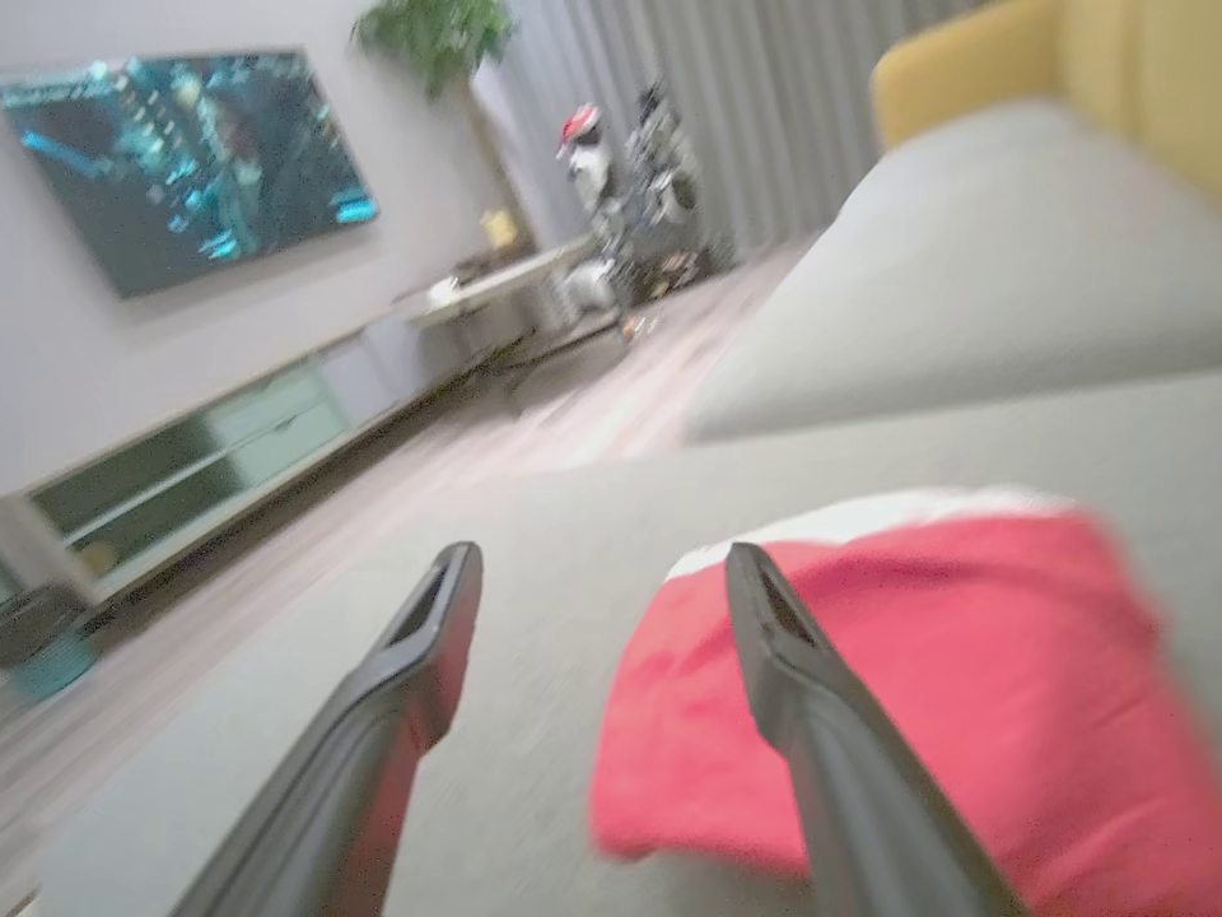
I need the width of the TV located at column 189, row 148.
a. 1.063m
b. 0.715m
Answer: b.
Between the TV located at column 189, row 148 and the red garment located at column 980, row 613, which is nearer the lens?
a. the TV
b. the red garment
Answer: b.
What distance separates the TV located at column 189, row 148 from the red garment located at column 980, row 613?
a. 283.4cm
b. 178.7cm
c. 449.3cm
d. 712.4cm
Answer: a.
